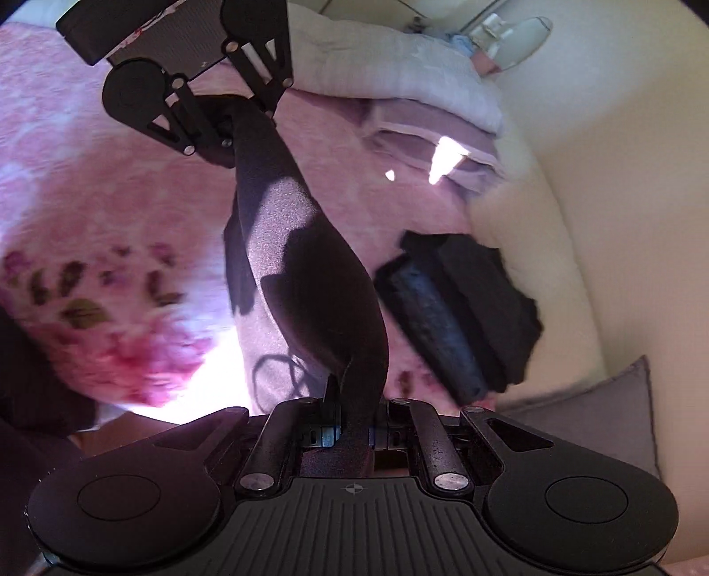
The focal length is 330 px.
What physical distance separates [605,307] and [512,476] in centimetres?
93.0

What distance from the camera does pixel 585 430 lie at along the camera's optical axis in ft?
1.668

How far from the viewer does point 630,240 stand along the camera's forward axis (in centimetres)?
68.5

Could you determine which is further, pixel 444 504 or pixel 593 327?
pixel 593 327

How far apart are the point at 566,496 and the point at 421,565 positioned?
0.032m

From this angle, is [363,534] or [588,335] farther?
[588,335]

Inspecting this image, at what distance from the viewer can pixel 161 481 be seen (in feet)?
0.166

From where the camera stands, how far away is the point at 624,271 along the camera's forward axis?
0.694 metres

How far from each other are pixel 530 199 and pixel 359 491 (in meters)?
0.954

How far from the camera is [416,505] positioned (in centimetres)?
5.1

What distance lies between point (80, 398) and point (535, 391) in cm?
79.8

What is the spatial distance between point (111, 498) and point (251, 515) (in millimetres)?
29

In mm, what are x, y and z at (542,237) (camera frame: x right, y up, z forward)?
(476, 184, 749)

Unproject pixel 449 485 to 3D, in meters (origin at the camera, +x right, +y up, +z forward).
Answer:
(0.017, -0.034, 0.056)

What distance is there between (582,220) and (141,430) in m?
1.157

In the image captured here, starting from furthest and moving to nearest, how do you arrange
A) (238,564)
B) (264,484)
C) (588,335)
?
(588,335) → (264,484) → (238,564)

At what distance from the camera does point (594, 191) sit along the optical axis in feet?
2.606

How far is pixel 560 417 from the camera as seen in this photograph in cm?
55.1

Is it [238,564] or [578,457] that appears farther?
[578,457]

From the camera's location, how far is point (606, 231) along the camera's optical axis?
751 mm

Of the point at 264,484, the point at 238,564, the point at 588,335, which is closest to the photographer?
the point at 238,564

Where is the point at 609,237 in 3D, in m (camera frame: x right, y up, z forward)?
(0.730, 0.206, 0.742)

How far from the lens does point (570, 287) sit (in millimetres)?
682
